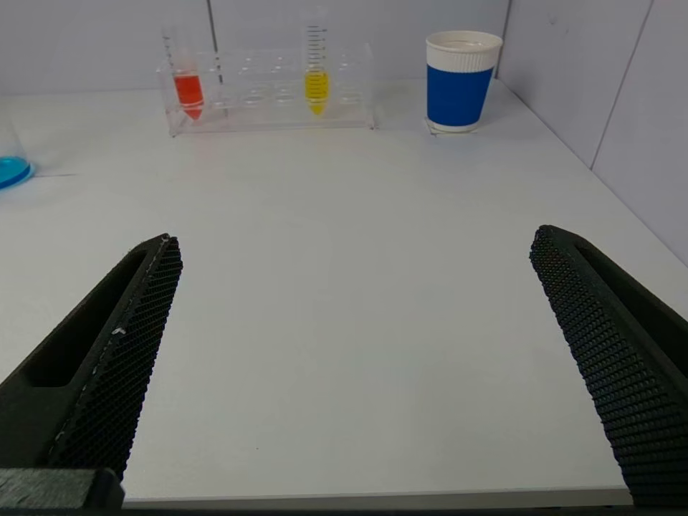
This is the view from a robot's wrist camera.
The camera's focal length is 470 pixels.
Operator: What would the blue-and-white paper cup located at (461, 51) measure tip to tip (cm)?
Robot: 10.7
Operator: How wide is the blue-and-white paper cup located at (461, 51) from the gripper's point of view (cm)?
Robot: 6.2
